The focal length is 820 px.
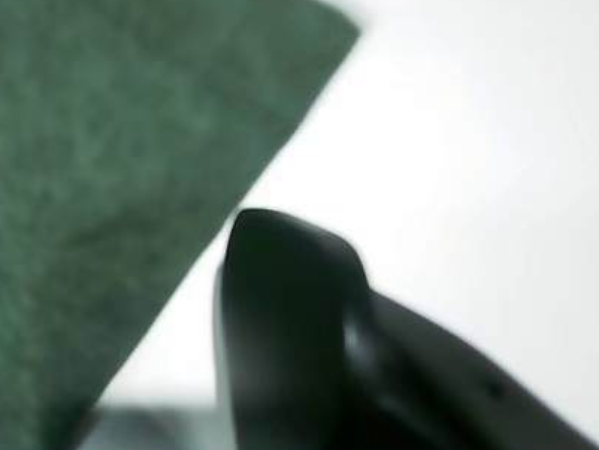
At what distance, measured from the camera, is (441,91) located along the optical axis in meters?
0.159

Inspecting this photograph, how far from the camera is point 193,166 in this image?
15.4 centimetres

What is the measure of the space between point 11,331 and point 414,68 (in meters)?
0.087

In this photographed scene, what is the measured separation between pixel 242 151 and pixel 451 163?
0.036m

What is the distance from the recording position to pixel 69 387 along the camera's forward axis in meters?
0.145

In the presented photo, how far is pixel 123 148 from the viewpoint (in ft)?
0.504

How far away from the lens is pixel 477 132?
0.518ft

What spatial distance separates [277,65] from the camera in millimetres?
158

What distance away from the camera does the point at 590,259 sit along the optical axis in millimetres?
156

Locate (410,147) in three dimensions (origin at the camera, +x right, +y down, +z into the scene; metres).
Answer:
(0.018, -0.013, 0.157)

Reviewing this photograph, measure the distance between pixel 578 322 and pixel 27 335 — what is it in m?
0.095

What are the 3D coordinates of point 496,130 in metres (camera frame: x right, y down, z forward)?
(0.032, -0.016, 0.158)

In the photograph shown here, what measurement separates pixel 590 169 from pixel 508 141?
0.046 feet

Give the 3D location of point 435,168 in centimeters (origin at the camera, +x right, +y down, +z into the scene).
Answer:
(2.2, -0.9, 15.6)

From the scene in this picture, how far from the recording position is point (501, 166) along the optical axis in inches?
6.19

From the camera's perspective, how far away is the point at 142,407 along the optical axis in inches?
5.74

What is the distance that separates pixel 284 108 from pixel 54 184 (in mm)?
45
